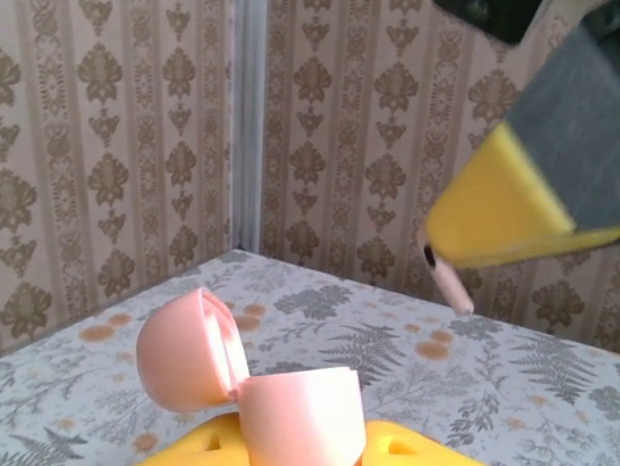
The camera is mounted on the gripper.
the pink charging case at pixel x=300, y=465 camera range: 72 mm
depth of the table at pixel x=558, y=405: 540 mm
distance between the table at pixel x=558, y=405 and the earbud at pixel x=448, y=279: 470 mm
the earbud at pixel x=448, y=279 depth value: 160 mm
